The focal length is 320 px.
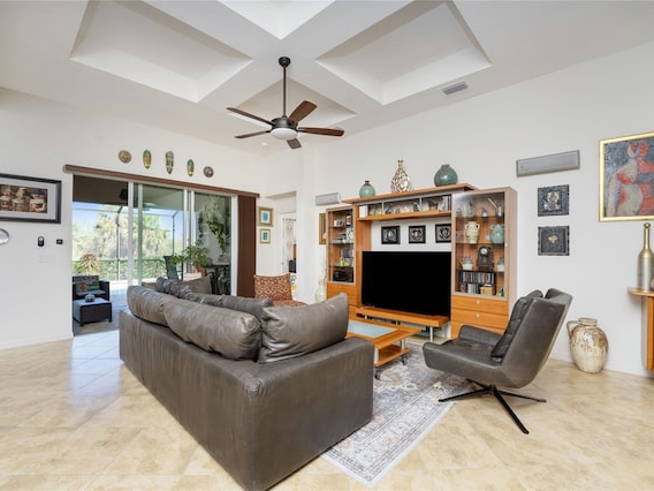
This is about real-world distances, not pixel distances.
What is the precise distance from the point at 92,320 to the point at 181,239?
1.81 meters

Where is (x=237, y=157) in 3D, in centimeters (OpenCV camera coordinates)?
(-174, -172, 620)

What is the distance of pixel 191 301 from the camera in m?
2.38

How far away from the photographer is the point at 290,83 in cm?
396

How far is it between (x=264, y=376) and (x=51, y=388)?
8.10 feet

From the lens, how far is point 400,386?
2756 mm

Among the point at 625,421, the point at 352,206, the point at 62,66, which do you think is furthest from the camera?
the point at 352,206

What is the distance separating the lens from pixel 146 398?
257cm

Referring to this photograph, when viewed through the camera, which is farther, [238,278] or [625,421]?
[238,278]

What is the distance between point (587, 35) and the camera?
287 cm

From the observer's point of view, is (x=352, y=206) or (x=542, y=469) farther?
(x=352, y=206)

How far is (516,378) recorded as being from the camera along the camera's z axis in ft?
6.95

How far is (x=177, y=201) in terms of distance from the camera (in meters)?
5.61

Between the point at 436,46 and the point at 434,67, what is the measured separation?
369 mm

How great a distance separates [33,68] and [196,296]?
317 centimetres

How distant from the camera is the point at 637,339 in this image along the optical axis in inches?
120

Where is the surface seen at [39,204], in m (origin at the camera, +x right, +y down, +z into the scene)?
(-3.70, -0.53, 4.09)

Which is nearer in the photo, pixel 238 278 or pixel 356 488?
pixel 356 488

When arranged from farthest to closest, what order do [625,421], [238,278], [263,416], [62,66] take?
[238,278]
[62,66]
[625,421]
[263,416]

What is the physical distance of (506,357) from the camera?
2117 millimetres

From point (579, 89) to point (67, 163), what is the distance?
6.28 m

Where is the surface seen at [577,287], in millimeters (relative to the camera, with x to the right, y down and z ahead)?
(2649, 443, 3353)

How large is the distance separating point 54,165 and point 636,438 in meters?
6.43
